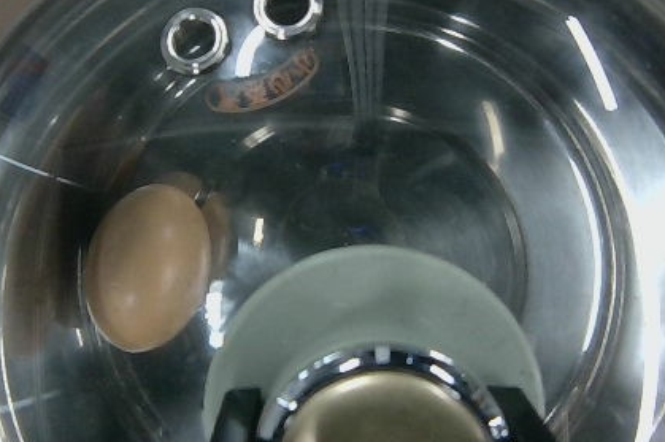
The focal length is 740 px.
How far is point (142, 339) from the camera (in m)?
0.249
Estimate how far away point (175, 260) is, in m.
0.252
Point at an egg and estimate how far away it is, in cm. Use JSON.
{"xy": [149, 249], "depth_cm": 25.0}
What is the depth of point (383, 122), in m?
0.264
